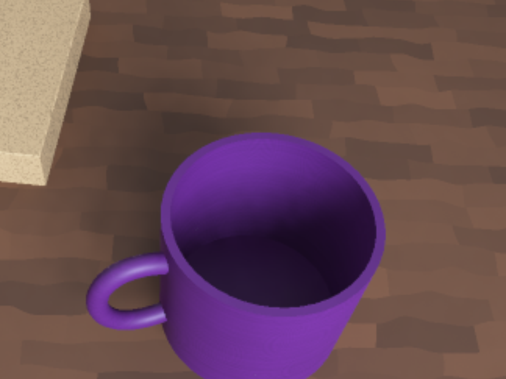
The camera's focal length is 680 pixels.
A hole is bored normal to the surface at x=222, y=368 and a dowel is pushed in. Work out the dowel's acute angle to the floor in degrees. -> roughly 0 deg
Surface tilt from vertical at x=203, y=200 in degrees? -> roughly 0 deg
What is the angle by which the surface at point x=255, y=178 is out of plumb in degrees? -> roughly 0 deg
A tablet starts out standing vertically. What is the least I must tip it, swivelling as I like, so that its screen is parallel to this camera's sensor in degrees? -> roughly 51 deg
